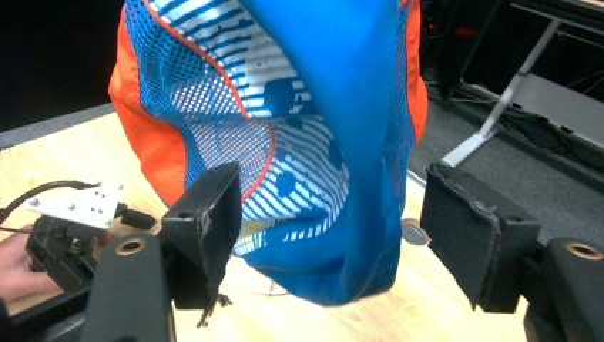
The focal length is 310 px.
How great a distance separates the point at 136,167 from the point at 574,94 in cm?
169.0

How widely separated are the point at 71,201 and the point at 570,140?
230.0cm

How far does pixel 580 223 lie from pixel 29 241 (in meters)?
1.821

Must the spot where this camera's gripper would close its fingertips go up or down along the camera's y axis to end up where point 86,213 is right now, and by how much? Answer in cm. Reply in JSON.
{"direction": "down", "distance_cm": 3.5}

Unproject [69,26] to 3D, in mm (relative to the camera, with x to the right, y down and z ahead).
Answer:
(-847, -526, 1120)

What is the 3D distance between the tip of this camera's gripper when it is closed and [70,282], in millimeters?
331

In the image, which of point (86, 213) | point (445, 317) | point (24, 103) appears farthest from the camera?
point (24, 103)

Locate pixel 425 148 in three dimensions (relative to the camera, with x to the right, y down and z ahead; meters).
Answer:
(0.647, -0.113, 1.617)

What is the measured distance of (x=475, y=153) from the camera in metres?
1.611

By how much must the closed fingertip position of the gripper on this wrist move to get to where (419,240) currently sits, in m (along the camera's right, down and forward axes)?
(0.170, 0.099, 0.357)

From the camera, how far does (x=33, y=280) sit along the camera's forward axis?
1.095ft

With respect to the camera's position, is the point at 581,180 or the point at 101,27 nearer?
the point at 101,27

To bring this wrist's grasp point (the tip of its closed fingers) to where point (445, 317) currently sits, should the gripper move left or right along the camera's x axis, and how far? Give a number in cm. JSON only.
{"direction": "right", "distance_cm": 17.2}

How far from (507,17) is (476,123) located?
623 mm

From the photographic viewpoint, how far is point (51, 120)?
4.174 ft

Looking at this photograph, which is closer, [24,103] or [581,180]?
[24,103]

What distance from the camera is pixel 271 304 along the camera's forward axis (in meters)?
0.382

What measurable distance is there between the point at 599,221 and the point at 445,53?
4.008ft

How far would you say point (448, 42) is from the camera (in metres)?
1.963

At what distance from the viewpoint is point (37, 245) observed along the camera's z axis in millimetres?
317

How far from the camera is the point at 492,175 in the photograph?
1.498 meters

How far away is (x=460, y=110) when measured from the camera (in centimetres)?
189.6

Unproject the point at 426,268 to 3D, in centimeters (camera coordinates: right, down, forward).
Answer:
(17.6, 13.8, 43.3)

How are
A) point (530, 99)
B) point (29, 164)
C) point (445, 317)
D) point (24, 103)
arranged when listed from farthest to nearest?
point (530, 99) > point (24, 103) > point (29, 164) > point (445, 317)

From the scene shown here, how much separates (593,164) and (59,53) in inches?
99.64

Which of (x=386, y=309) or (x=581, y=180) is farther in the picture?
(x=581, y=180)

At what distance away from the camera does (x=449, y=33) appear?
193.5 cm
